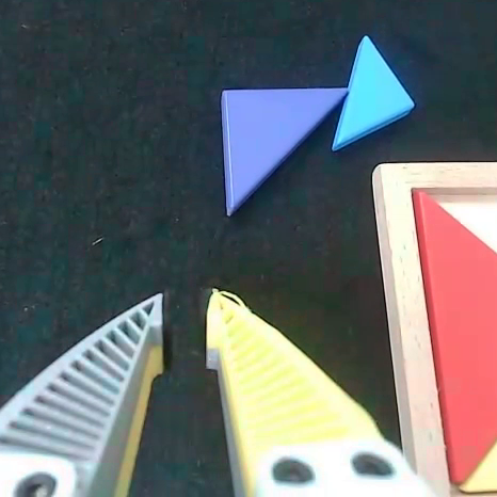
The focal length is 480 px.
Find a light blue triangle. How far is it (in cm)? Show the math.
Position in the image: (372, 95)
Endpoints: (348, 92), (412, 109)
Size in pixels = √((412 − 348)² + (109 − 92)²) = 66 px
Physical size ≈ 2.4 cm
Depth = focal length × physical size / size in pixels = 480 × 2.4 / 66 = 17.5 cm
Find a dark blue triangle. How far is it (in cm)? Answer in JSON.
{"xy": [268, 138], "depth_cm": 17.5}
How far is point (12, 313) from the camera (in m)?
0.169
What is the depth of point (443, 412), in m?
0.155
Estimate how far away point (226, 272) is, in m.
0.172
